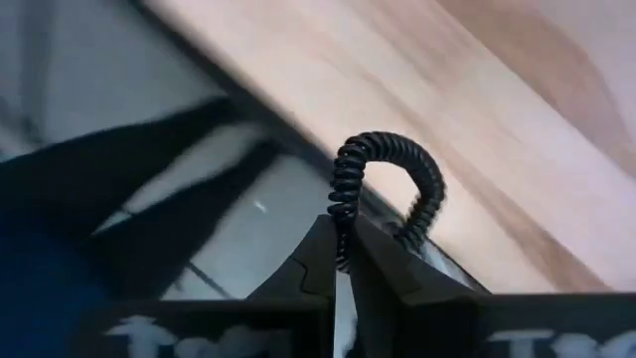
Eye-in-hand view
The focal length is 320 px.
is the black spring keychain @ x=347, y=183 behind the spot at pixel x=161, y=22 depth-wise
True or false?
False
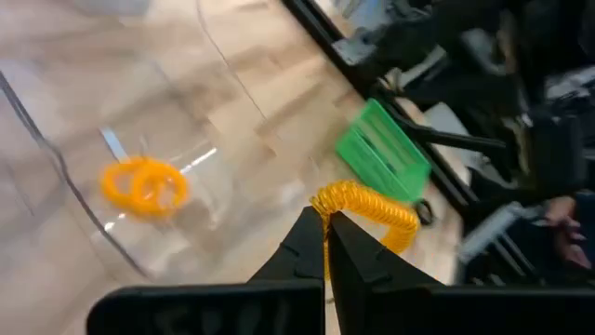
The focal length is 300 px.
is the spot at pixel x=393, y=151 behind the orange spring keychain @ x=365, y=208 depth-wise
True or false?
True
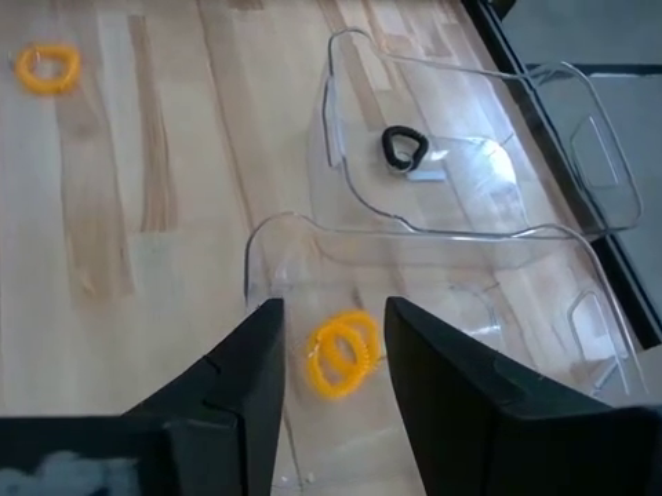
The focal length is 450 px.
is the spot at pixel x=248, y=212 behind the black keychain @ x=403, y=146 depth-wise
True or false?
False
